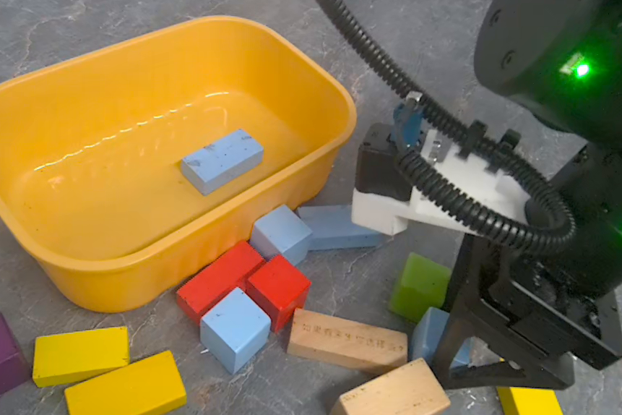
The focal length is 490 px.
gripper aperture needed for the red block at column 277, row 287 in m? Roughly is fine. 0.03m
